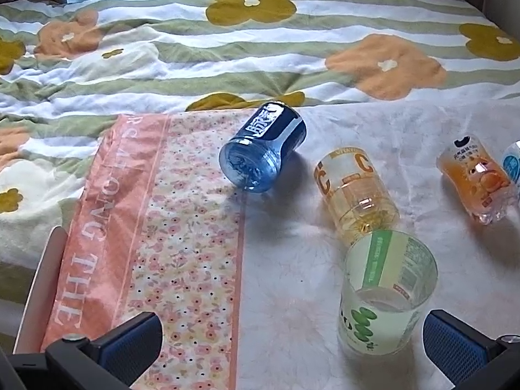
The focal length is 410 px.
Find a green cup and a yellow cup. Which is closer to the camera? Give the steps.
Green cup: pixel (385, 293), depth ≈ 25.2 cm
Yellow cup: pixel (355, 197), depth ≈ 36.2 cm
Compare the depths: 25.2 < 36.2
Answer: green cup
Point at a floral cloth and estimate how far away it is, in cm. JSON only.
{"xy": [277, 280], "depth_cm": 37.4}
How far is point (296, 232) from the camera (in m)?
0.405
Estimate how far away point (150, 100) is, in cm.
85.2
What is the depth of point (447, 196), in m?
0.432
